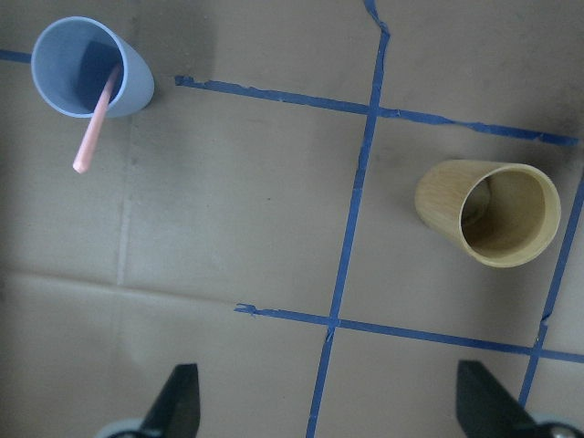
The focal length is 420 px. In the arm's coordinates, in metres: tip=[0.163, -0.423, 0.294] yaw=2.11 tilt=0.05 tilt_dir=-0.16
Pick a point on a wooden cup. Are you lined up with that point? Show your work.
Wooden cup: pixel (497, 210)
Spot straight below the gripper: (314, 236)
Offset right in the picture ≈ 0.183 m
Offset up in the picture ≈ 0.030 m
Picture right, in the arm's axes = (cos(yaw), sin(yaw)) = (cos(2.11), sin(2.11)) = (-0.513, 0.858)
Picture up, in the arm's axes = (-sin(yaw), cos(yaw)) = (-0.858, -0.513)
Move = offset right × picture right + offset up × picture up = 0.183 × (-0.513, 0.858) + 0.030 × (-0.858, -0.513) = (-0.120, 0.142) m
New position = tip + move = (0.163, -0.423) + (-0.120, 0.142) = (0.043, -0.281) m
Distance to move = √((-0.120)² + 0.142²) = 0.186 m
Lined up (within 0.02 m)? 0.186 ≥ 0.02, so no
